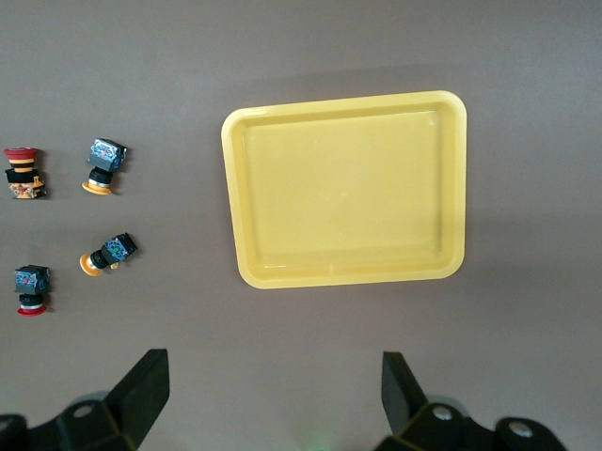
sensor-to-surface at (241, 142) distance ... 531 millimeters
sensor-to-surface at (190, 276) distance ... 589 millimeters
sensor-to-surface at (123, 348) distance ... 627 millimeters
